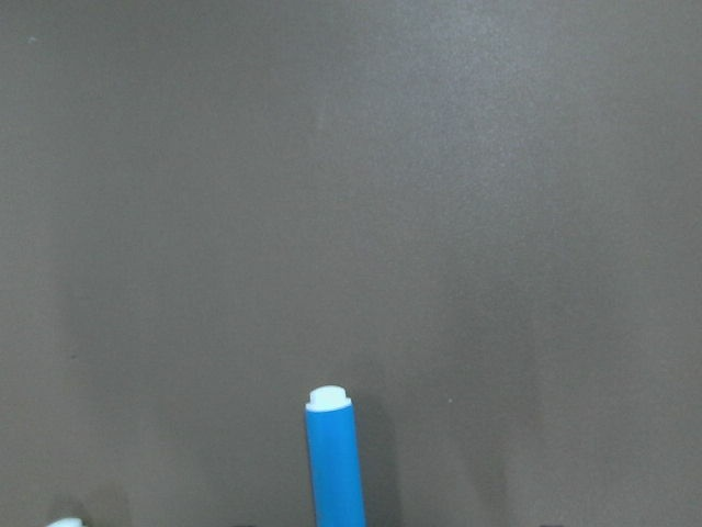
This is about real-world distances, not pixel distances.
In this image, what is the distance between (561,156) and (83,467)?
8.04 inches

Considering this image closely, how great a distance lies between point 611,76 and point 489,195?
63 millimetres

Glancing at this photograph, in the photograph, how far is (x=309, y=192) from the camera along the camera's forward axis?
0.616 feet

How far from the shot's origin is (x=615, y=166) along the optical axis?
0.590ft

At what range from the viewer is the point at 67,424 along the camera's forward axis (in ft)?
0.60

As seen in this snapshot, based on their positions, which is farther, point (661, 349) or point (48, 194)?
point (48, 194)

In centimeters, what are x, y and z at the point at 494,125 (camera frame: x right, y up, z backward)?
(5.2, 5.0, -18.5)

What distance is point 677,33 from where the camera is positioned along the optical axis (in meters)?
0.18

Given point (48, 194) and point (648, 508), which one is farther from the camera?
point (48, 194)

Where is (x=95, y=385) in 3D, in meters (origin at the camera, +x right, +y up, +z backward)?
(-0.093, -0.045, -0.184)

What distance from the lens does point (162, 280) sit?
0.19m

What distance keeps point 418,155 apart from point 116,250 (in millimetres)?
118

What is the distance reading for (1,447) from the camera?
0.600 ft

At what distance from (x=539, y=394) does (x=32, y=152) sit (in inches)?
8.27

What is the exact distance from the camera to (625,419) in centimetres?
16.9

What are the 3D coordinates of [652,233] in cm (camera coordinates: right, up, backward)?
(10.5, 1.0, -17.6)

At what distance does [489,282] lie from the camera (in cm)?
17.8

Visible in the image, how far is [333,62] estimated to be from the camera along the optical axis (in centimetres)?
19.4

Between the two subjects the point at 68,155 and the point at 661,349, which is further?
the point at 68,155

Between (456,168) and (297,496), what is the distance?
0.13 m

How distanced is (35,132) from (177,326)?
9.7 cm
